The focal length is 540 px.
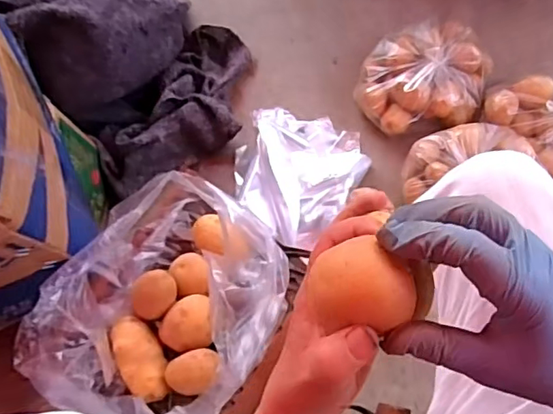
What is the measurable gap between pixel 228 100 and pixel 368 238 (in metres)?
0.877

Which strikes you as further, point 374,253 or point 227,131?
point 227,131

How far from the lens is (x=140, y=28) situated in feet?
3.349

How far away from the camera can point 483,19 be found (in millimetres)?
1101

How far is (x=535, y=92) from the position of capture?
0.895m

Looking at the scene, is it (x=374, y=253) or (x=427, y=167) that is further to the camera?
(x=427, y=167)

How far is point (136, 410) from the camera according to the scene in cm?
56.9

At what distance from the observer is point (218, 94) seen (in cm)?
109.7

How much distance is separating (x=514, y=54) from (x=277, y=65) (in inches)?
19.37

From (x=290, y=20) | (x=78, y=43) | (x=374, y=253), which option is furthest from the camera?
(x=290, y=20)

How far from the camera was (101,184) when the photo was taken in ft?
3.375

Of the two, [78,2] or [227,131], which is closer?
[78,2]

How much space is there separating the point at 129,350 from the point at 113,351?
1.8 centimetres

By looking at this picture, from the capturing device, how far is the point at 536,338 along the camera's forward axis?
23.5 cm

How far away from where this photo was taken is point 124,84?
1.026 meters

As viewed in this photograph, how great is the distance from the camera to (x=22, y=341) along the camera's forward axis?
0.588 m

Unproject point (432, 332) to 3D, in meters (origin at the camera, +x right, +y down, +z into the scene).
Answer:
(0.077, 0.062, 0.253)

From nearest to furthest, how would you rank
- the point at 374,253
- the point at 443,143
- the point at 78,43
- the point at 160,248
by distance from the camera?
the point at 374,253
the point at 160,248
the point at 443,143
the point at 78,43

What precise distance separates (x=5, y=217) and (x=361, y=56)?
0.763m

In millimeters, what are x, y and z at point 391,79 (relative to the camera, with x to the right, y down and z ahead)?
(221, -239, 996)

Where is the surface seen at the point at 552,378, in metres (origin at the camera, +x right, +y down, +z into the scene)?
(0.138, 0.086, 0.244)

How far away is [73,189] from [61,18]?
404mm

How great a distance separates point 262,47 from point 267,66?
0.050m
